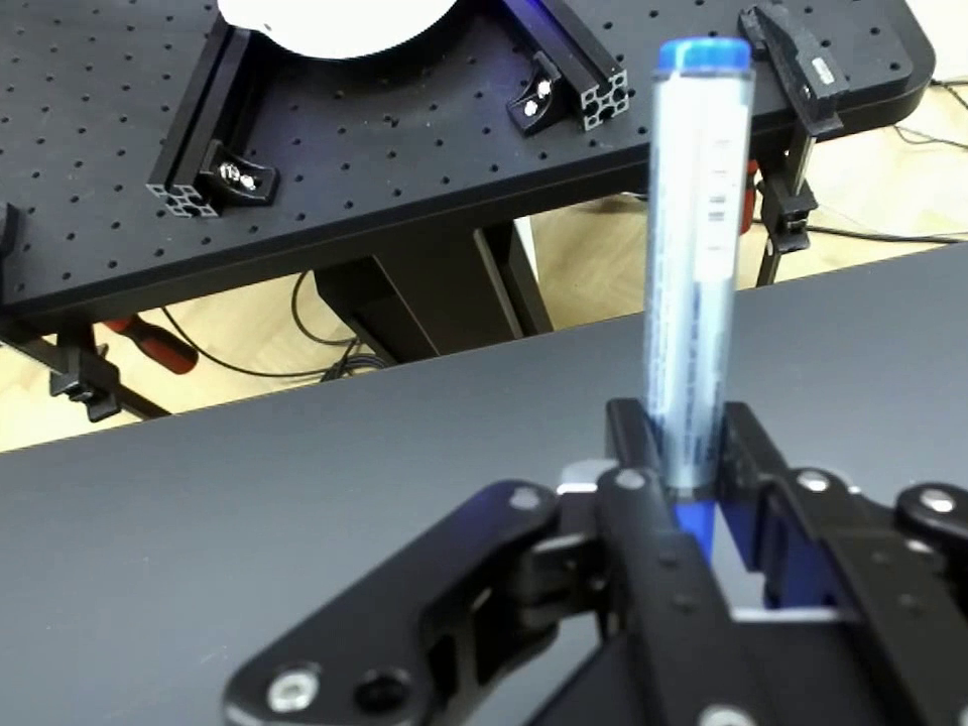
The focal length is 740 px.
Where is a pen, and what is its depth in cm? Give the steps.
Position in the image: (698, 232)
Endpoints: (646, 291), (733, 299)
Span in pixels = √((733 − 646)² + (299 − 291)²) = 87 px
Physical span ≈ 1.7 cm
Distance = focal length × physical span ÷ span in pixels = 740 × 1.7 ÷ 87 = 14.5 cm
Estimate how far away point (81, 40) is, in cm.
54.4
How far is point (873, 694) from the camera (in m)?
0.08
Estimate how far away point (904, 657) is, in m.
0.08
